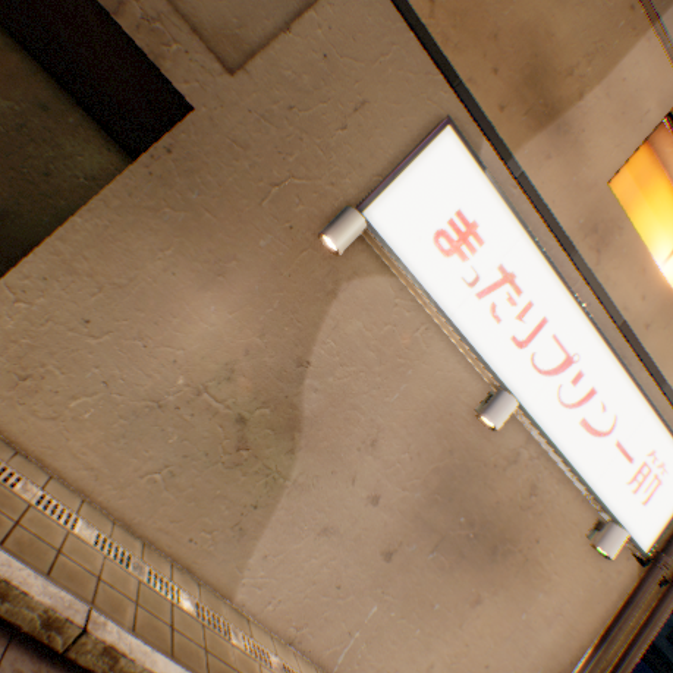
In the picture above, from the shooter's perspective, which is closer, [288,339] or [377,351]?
[288,339]

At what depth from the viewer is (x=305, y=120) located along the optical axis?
483cm

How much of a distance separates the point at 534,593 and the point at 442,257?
462 centimetres

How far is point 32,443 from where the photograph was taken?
162 inches

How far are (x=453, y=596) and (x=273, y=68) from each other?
625 cm

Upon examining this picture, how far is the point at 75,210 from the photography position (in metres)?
8.12

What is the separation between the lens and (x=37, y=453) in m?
4.13

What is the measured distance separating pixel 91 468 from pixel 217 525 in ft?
4.35

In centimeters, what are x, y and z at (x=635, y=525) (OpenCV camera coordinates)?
(411, 260, 632)

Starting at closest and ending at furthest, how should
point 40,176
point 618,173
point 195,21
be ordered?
point 195,21 < point 618,173 < point 40,176

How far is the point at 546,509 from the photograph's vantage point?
6.08 metres

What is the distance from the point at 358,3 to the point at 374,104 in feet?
3.23

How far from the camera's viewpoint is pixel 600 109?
6089mm

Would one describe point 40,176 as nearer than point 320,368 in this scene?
No

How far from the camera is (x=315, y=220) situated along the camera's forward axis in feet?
16.1

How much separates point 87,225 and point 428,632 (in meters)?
5.84

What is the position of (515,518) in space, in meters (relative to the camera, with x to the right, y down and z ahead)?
(2.30, 2.34, 5.92)

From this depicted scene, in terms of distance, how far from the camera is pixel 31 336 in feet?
13.4

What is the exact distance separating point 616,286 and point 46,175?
897 centimetres

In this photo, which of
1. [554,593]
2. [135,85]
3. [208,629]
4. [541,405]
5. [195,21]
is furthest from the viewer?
[554,593]

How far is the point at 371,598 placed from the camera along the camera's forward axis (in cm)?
528

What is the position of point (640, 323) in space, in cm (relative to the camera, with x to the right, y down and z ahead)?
(419, -17, 649)
